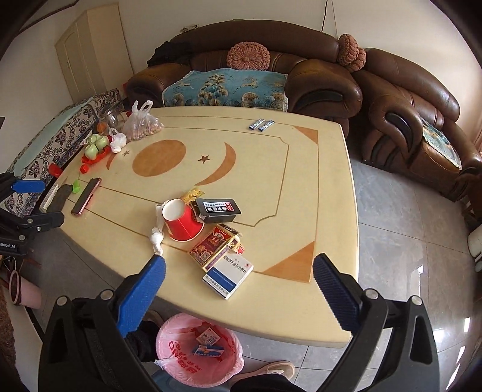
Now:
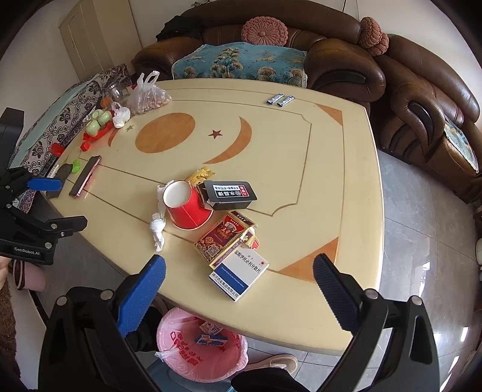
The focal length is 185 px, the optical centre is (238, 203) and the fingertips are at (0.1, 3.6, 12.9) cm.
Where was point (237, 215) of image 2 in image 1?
[224, 226]
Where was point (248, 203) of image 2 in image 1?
[234, 216]
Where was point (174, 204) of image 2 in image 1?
[172, 217]
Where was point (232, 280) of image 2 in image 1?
[223, 280]
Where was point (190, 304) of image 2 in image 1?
[185, 304]
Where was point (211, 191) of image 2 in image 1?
[201, 207]
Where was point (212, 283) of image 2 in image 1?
[205, 284]
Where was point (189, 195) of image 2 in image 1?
[184, 209]
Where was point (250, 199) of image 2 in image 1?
[235, 213]
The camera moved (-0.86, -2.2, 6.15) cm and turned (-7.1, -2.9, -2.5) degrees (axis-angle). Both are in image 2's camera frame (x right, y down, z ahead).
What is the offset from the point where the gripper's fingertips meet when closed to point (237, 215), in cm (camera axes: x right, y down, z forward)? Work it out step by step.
In image 1: (224, 226)
Lens distortion: small
Without the rotation = (224, 226) rotated by (7.1, 2.9, 2.5) degrees = (233, 203)
Parallax in y = 203 − 215 = -12 px
Pixels from centre = 203 − 203 = 0 px
Depth = (focal length × move down − pixels from centre × move ahead) ÷ parallax = (185 × (-2.2) − 0 × 6.15) ÷ (-12) = (-407 − 0) ÷ (-12) = -407 ÷ (-12) = 33.9 cm
Right of the camera ≈ -0.3 cm
Down from the camera ≈ 2.1 cm
Offset = (right, down, depth) − fingertips = (-0.3, 2.1, 33.9) − (0.1, 3.6, 12.9) = (-0.4, -1.5, 21.0) cm
Would the fingertips close on that exact spot? no
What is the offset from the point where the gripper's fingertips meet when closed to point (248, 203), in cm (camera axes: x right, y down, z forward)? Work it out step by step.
In image 1: (234, 216)
Lens distortion: small
Without the rotation = (234, 216) rotated by (7.1, 2.9, 2.5) degrees = (243, 193)
Parallax in y = 193 − 203 = -10 px
Pixels from centre = 193 − 203 = -10 px
Depth = (focal length × move down − pixels from centre × move ahead) ÷ parallax = (185 × (-2.2) − (-10) × 6.15) ÷ (-10) = (-407 − (-61.5)) ÷ (-10) = -345.5 ÷ (-10) = 34.5 cm
Right of the camera = (x − centre x) × depth ÷ focal length = (248 − 238) × 34.5 ÷ 185 = 1.9 cm
Down from the camera = (y − centre y) × depth ÷ focal length = (203 − 203) × 34.5 ÷ 185 = 0.0 cm
Offset = (right, down, depth) − fingertips = (1.9, 0.0, 34.5) − (0.1, 3.6, 12.9) = (1.8, -3.6, 21.6) cm
Would the fingertips close on that exact spot? no
